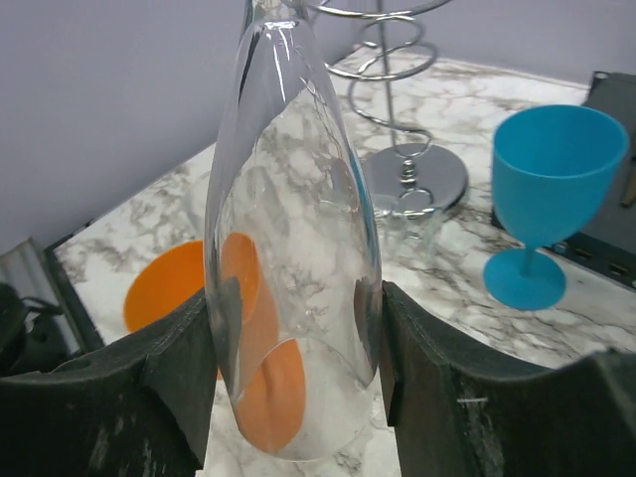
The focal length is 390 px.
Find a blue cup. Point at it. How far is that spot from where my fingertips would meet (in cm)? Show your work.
Where the fingertips would meet: pixel (305, 292), depth ≈ 14.9 cm
Blue cup: pixel (557, 153), depth ≈ 30.8 cm
Forward = object depth − fingertip depth = 30.8 − 14.9 = 15.9 cm
Right of the fingertips ≈ 19.5 cm
Down from the fingertips ≈ -9.0 cm
Distance = √(forward² + right² + down²) = √(15.9² + 19.5² + (-9.0)²) = 26.7 cm
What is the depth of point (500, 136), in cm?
29.3
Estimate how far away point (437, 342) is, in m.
0.09
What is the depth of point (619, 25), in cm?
50.4
